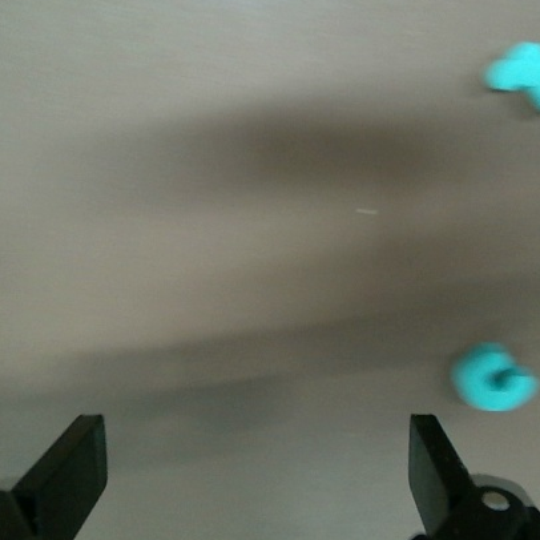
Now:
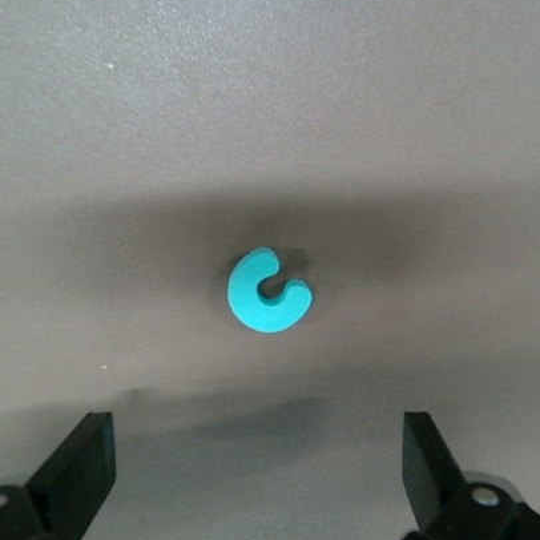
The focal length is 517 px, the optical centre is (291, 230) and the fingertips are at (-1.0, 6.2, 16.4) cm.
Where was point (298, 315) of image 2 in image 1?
[522, 401]
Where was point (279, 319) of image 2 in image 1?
[501, 401]
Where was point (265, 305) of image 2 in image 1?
[488, 390]
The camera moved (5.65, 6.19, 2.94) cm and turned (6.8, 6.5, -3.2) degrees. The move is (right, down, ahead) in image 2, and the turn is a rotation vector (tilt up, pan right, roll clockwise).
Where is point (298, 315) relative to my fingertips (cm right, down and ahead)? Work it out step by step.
Same point in image 1: (522, 401)
Lens distortion: small
Without the rotation = (522, 401) rotated by (-6.8, -6.5, 3.2) degrees = (452, 474)
Shift in y = 474 − 315 = 159 px
Pixels from centre = 474 − 230 = 244 px
Depth = (focal length × move down − pixels from centre × move ahead) ÷ shift = (517 × 6.19 − 244 × 2.94) ÷ 159 = (3200.23 − 717.36) ÷ 159 = 2482.87 ÷ 159 = 15.6 cm
Right of the camera = (x − centre x) × depth ÷ focal length = (298 − 291) × 15.6 ÷ 517 = 0.2 cm
Down from the camera = (y − centre y) × depth ÷ focal length = (315 − 230) × 15.6 ÷ 517 = 2.6 cm
Offset = (right, down, depth) − fingertips = (0.2, 2.6, 15.6) − (-1.0, 6.2, 16.4) = (1.2, -3.6, -0.8) cm
Would closing now pinch that exact spot? no
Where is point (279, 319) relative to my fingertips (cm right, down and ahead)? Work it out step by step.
Same point in image 1: (501, 401)
Lens distortion: small
Without the rotation = (501, 401) rotated by (-6.8, -6.5, 3.2) degrees = (432, 474)
Shift in y = 474 − 319 = 155 px
Pixels from centre = 474 − 230 = 244 px
Depth = (focal length × move down − pixels from centre × move ahead) ÷ shift = (517 × 6.19 − 244 × 2.94) ÷ 155 = (3200.23 − 717.36) ÷ 155 = 2482.87 ÷ 155 = 16.0 cm
Right of the camera = (x − centre x) × depth ÷ focal length = (279 − 291) × 16.0 ÷ 517 = -0.4 cm
Down from the camera = (y − centre y) × depth ÷ focal length = (319 − 230) × 16.0 ÷ 517 = 2.8 cm
Offset = (right, down, depth) − fingertips = (-0.4, 2.8, 16.0) − (-1.0, 6.2, 16.4) = (0.6, -3.4, -0.4) cm
Would closing now pinch that exact spot? no
